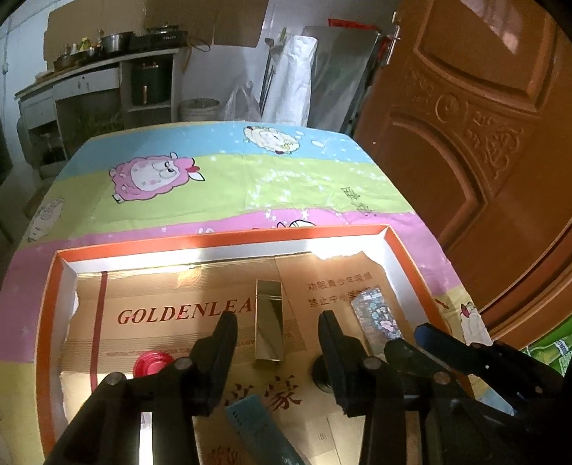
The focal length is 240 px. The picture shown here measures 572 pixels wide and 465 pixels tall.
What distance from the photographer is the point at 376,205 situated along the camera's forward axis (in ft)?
1.01

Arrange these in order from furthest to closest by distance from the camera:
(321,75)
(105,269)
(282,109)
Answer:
(321,75), (282,109), (105,269)

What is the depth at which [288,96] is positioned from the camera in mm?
1116

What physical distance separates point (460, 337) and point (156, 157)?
432 millimetres

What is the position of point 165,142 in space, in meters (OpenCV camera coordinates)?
(-0.183, -0.142, 0.320)

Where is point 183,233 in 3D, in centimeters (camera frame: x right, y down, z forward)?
(-9.3, 0.0, 20.5)

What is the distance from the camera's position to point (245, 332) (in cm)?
15.2

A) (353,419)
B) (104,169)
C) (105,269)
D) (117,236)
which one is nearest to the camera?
(353,419)

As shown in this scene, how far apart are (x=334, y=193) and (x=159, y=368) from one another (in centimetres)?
26.9

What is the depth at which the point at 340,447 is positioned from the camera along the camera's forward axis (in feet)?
0.35

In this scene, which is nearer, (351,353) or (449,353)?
(351,353)

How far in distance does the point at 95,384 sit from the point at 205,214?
180 mm

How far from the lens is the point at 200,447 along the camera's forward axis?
3.57 inches

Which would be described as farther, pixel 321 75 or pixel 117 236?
pixel 321 75

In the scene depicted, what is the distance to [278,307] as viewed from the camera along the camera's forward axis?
0.498 ft

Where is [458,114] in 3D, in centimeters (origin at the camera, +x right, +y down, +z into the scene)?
(44.4, -31.7, 44.9)

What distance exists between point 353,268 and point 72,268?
0.821 ft

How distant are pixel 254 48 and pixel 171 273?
189.2cm

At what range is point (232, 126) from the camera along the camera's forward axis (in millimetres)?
388

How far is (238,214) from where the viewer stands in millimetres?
235

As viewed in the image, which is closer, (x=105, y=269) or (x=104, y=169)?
(x=105, y=269)

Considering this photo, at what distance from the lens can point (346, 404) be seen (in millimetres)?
63

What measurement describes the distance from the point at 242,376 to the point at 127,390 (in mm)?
86
